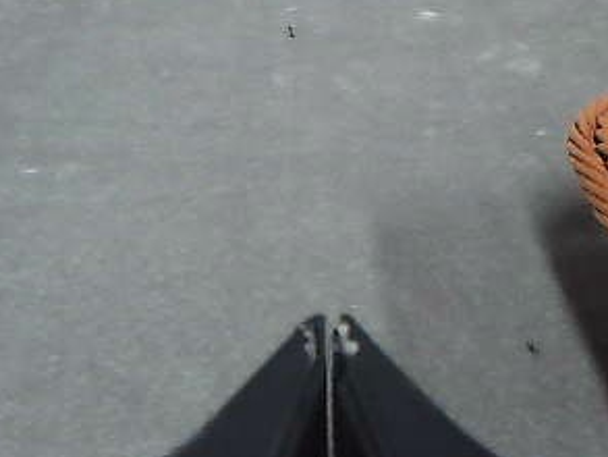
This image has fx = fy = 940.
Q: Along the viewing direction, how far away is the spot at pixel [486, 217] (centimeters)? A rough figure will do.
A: 36
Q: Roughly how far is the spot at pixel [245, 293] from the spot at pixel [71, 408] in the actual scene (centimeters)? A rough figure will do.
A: 7
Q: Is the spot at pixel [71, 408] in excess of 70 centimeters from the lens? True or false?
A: False
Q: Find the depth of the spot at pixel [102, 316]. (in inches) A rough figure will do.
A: 13
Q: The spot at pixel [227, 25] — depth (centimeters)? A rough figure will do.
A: 51
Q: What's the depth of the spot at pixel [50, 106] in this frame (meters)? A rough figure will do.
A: 0.45
